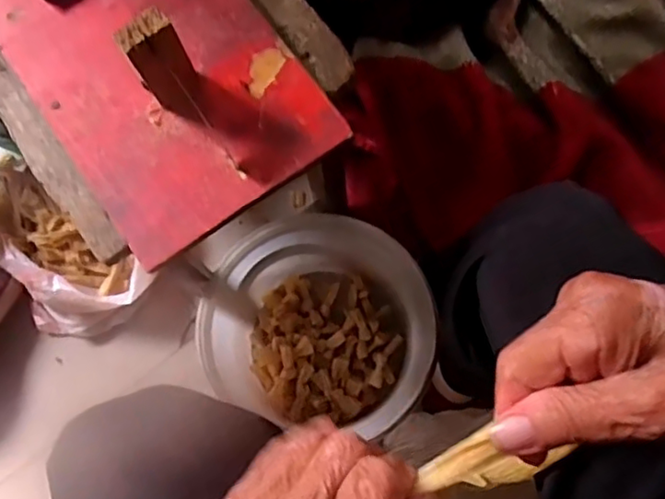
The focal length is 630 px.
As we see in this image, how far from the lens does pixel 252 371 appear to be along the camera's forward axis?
0.801 m

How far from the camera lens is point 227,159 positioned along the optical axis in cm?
43.0

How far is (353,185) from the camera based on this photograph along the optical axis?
81.6 centimetres

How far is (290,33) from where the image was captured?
0.466 m

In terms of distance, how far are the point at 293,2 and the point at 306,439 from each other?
34.2 centimetres

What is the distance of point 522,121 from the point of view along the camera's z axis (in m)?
0.715

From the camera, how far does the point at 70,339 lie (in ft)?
2.788

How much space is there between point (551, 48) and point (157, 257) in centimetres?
59.7

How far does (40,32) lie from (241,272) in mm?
324

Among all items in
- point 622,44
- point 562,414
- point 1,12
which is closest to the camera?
point 562,414

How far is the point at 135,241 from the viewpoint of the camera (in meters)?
0.419

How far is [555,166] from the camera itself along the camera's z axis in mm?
708

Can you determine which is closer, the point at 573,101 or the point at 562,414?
the point at 562,414

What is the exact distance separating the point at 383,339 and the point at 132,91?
0.470 m

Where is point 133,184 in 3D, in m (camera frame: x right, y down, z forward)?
(-0.136, -0.044, 0.431)

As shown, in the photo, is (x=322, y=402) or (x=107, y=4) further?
(x=322, y=402)

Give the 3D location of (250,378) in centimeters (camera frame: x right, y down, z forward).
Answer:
(-10.1, 16.0, 78.0)

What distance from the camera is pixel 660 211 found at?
68.0 centimetres

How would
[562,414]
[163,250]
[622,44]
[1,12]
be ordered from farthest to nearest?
[622,44]
[1,12]
[163,250]
[562,414]

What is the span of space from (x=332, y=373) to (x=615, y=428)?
1.920 ft

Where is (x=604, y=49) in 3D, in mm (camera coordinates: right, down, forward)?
(309, -228, 718)

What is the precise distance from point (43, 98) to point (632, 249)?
398 millimetres

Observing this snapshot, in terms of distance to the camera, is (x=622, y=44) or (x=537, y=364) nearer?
(x=537, y=364)
